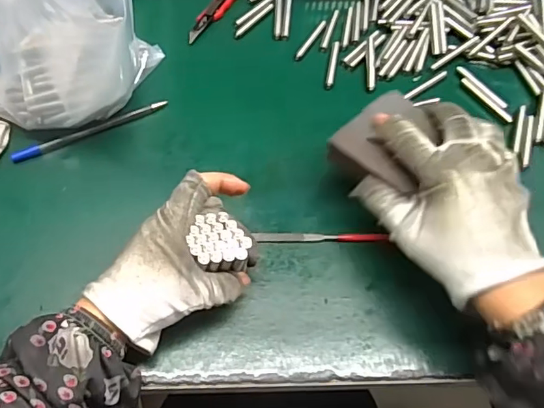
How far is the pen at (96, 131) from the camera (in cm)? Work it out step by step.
Opposite edges: (10, 160), (167, 102)
True size parallel to the image plane ≈ 14.7 cm
Size in the image = √((167 - 10)² + (160 - 102)²) = 167 px
Focal length ≈ 500 px
Depth = focal length · true size / size in the image = 500 · 14.7 / 167 = 44.0 cm
